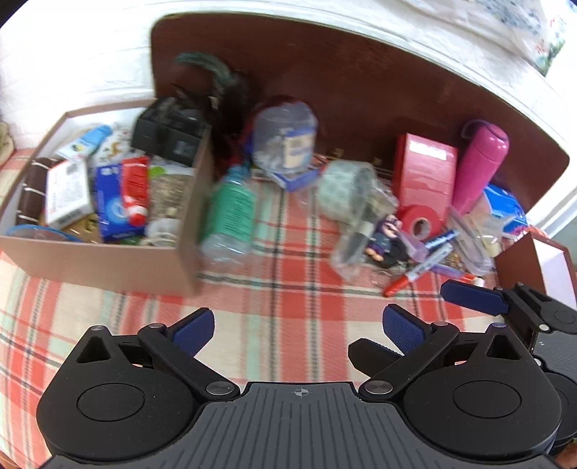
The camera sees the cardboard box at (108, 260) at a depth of 8.8 inches.
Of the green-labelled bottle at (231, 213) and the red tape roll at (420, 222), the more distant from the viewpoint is the red tape roll.
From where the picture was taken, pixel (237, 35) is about 11.1 inches away.
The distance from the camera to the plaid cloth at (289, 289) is 13.5 inches.
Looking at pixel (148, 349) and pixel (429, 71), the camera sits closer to pixel (148, 349).
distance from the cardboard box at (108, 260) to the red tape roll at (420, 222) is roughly 17.1 inches
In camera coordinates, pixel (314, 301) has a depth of 13.4 inches.
